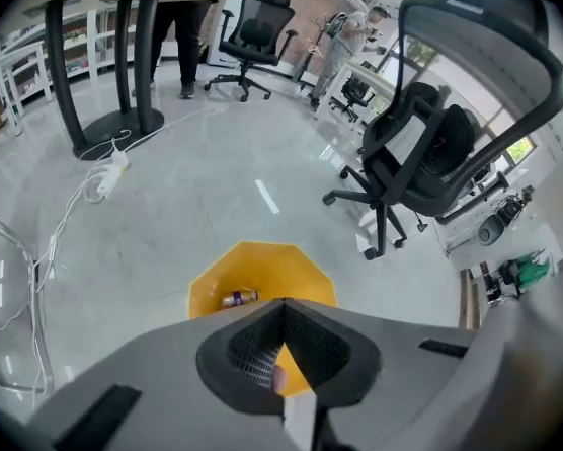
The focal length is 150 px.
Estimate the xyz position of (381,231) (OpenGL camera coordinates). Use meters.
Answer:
(0.523, -0.032, -0.722)

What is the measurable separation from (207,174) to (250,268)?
1.645 feet

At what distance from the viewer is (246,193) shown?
0.65 meters

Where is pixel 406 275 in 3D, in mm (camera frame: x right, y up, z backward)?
(836, -331, -831)

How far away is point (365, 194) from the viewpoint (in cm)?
77.6

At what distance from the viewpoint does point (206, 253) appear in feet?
1.52

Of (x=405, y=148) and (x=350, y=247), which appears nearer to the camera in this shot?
(x=405, y=148)

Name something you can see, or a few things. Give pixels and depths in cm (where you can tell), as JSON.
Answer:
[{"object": "small bottle", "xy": [239, 298], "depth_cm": 39.3}, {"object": "bin", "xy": [216, 285]}]

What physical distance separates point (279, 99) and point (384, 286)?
6.938ft

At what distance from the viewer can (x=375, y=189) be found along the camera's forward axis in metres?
0.62

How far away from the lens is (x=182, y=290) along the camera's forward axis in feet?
1.25

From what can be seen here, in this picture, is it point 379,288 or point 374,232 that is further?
point 374,232

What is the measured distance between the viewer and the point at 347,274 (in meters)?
0.64

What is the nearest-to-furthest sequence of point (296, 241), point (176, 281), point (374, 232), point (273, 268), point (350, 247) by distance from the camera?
point (273, 268) → point (176, 281) → point (296, 241) → point (350, 247) → point (374, 232)

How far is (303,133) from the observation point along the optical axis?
1209 mm

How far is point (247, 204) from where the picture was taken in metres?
0.62

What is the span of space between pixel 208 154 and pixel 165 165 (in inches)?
8.31

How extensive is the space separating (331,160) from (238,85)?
1.44 m
